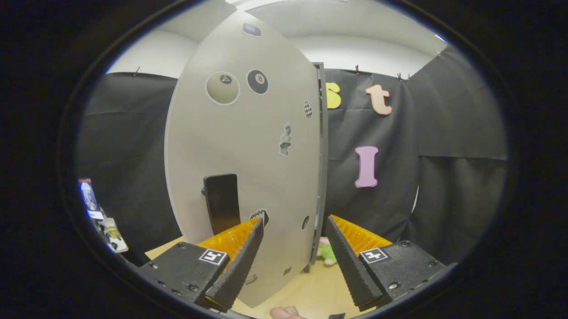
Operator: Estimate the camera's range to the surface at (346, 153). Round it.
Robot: about 93 cm
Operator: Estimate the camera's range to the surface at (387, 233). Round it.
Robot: about 81 cm
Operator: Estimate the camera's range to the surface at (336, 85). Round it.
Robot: about 94 cm
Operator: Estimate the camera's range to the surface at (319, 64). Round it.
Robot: about 39 cm
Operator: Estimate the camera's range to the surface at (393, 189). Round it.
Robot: about 82 cm
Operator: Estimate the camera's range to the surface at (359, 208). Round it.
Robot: about 90 cm
